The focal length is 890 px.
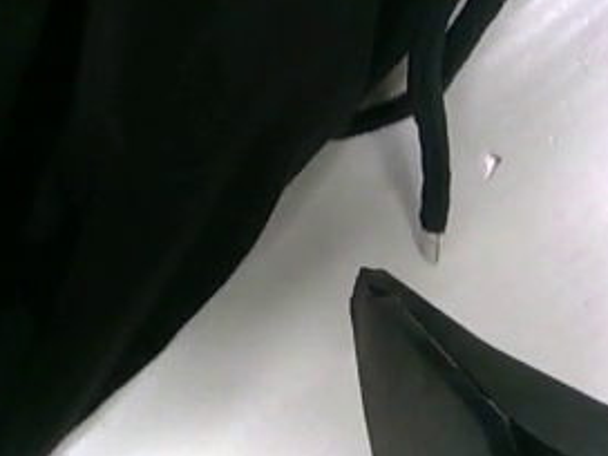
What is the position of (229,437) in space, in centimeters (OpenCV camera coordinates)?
(-1.8, 5.0, 21.3)

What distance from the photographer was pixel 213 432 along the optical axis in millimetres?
214

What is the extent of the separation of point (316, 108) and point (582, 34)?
2.38 inches

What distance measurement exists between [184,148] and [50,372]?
47mm

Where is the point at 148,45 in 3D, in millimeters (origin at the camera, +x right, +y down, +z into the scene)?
(-21, -25, 115)

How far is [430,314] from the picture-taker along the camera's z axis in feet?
0.402

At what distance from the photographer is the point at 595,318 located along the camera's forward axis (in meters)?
0.181

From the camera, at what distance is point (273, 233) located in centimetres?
19.0

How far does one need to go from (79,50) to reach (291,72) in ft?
0.097

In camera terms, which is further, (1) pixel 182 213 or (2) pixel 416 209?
(2) pixel 416 209

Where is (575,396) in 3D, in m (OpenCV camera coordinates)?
(0.028, 0.017, 0.096)

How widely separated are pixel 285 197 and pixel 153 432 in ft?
0.243

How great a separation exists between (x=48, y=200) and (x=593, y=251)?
4.12 inches

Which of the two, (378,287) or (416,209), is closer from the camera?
(378,287)

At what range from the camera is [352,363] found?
0.648 feet

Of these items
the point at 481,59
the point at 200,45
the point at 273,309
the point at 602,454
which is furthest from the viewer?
the point at 273,309

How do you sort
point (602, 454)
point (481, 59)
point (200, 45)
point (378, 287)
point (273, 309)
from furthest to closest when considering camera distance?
point (273, 309) → point (481, 59) → point (378, 287) → point (200, 45) → point (602, 454)

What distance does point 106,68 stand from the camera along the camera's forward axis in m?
0.116

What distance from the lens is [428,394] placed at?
0.344ft

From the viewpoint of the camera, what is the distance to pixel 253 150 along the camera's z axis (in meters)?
0.127

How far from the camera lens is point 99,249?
0.132m

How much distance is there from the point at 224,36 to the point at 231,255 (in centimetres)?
4.1

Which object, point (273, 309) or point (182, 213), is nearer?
point (182, 213)
